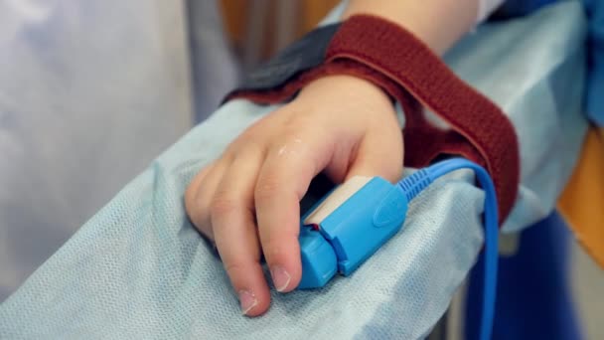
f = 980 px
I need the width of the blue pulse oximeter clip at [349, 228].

About 3 cm across.

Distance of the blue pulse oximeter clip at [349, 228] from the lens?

Its depth is about 35 cm.

